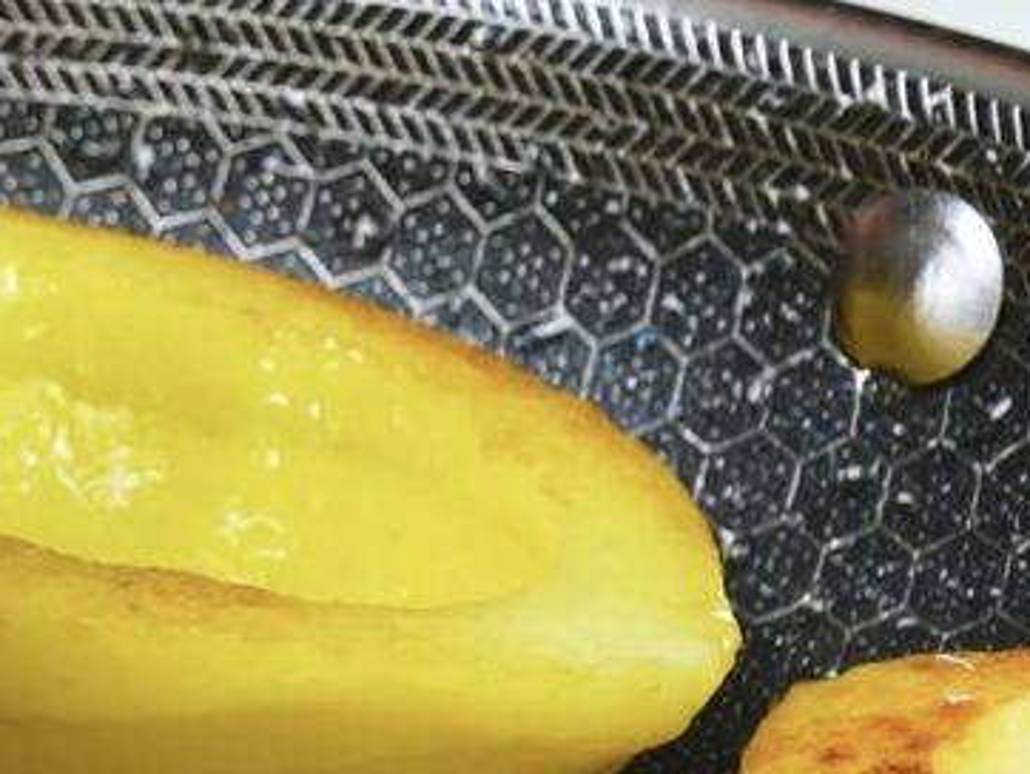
Distance of the silver rivet @ (917, 285) from camera < 26 in?
=> yes
Give me the depth of the surface at (194, 300). [inches] Digits only.
=> 18.8
Is the surface at (183, 399) less than 32 in away from where the picture was taken?
=> yes
